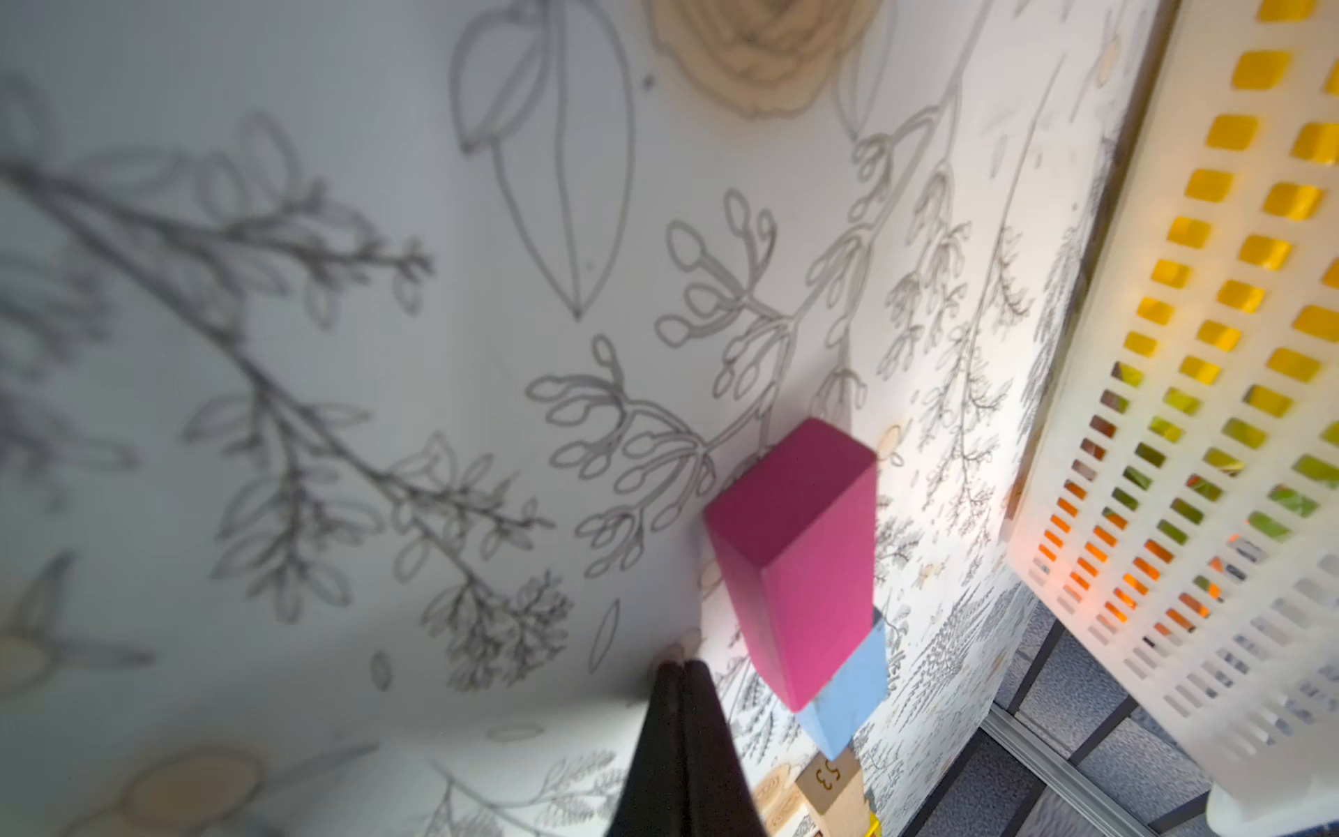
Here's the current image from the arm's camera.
Input: For a two-finger grasp, how wide is the magenta wooden block at (792, 518)? Reply in plain English.
Output: The magenta wooden block at (792, 518) has a width of 2.9 cm.
Input: The magenta wooden block at (792, 518) or the blue block at (844, 704): which one is nearer the camera? Reply in plain English.
Output: Of the magenta wooden block at (792, 518) and the blue block at (844, 704), the lower depth value goes to the magenta wooden block.
